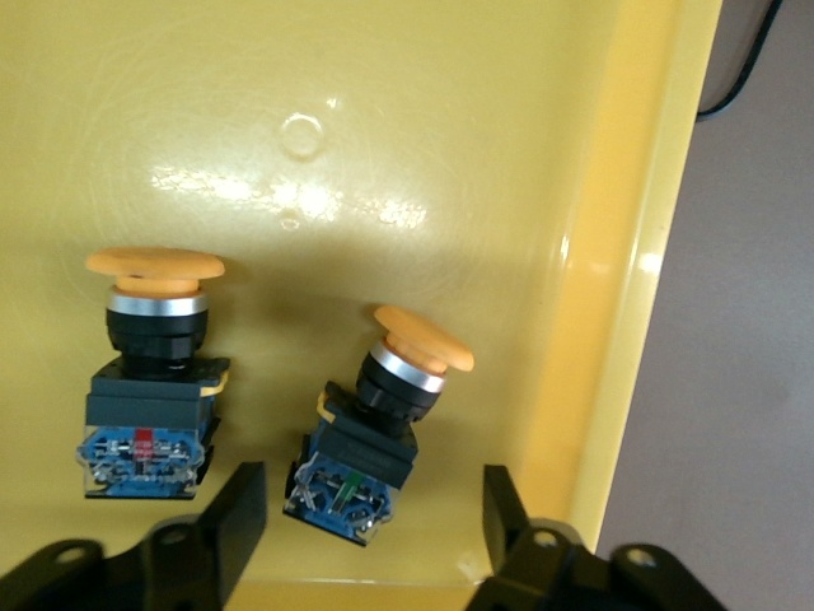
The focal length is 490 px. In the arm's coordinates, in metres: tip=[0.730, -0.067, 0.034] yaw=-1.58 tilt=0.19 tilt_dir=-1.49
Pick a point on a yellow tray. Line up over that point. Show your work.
Yellow tray: pixel (467, 164)
Where the gripper would land: (376, 481)
Error right in the image: about 0.040 m
Error up in the image: about 0.110 m
Image right, in the arm's axes = (cos(yaw), sin(yaw)) = (cos(-1.58), sin(-1.58)) = (-0.009, -1.000)
Image up, in the arm's axes = (-sin(yaw), cos(yaw)) = (1.000, -0.009)
Move = error right * image right + error up * image up = 0.040 * (-0.009, -1.000) + 0.110 * (1.000, -0.009) = (0.110, -0.041) m
Target = tip + move = (0.730, -0.067) + (0.110, -0.041) = (0.840, -0.108) m
Length of the move = sqrt(0.110^2 + (-0.041)^2) = 0.117 m
Lined up before moving (within 0.02 m)? 0.117 >= 0.02, so no
